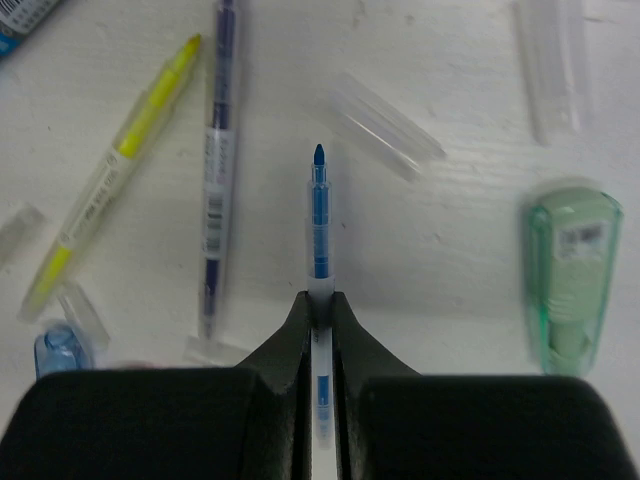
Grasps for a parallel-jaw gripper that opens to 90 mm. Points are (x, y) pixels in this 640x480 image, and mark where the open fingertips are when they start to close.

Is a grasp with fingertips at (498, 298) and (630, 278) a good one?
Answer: Yes

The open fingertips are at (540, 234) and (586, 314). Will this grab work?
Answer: No

